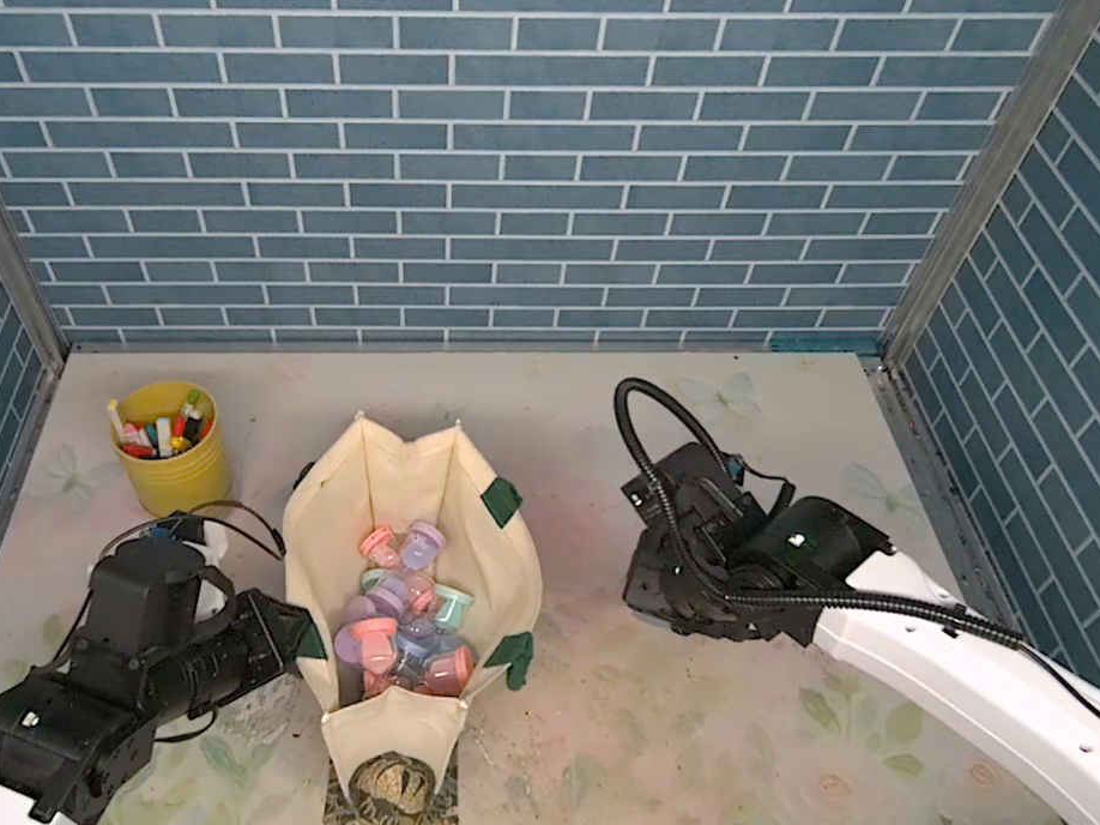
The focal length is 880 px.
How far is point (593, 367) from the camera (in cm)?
123.6
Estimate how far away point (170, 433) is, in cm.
95.4
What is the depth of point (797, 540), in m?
0.547
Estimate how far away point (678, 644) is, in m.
0.955
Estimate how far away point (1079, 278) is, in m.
0.920
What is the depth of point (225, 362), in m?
1.228
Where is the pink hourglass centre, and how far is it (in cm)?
(376, 541), 97.1 cm
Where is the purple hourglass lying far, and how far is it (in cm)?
(418, 541), 95.0 cm
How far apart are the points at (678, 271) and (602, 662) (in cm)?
52.9
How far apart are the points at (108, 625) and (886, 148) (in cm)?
98.8
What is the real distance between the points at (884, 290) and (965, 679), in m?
0.863
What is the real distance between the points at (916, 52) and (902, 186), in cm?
17.7
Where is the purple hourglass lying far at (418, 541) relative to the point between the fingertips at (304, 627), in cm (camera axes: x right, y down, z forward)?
9.1, -4.7, 20.3
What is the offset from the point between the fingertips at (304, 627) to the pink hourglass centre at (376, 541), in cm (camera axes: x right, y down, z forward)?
4.4, -4.4, 22.4
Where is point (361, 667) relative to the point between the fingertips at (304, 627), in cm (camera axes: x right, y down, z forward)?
4.1, 5.2, 6.8
